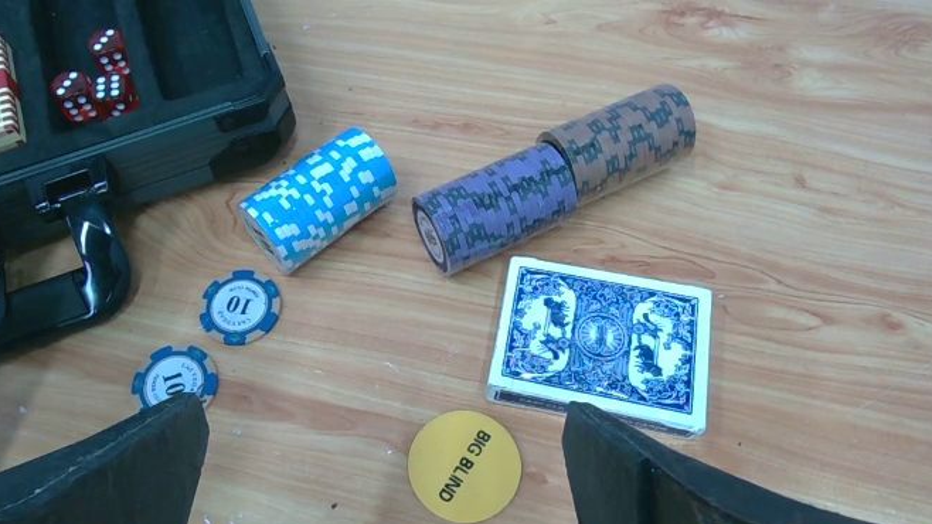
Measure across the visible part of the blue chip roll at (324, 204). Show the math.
Physical size ≈ 3.8 cm
Opposite edges: (295, 164), (345, 232)
Size in pixels = sqrt((345 - 295)^2 + (232 - 164)^2) = 84 px
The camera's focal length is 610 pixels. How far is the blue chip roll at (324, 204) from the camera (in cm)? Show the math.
Distance from the camera = focal length * physical size / size in pixels = 610 * 3.8 / 84 = 27.6 cm
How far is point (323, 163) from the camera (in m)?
0.281
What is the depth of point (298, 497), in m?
0.259
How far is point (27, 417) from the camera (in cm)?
27.9
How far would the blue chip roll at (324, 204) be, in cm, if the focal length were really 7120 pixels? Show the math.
Distance from the camera = focal length * physical size / size in pixels = 7120 * 3.8 / 84 = 322.1 cm
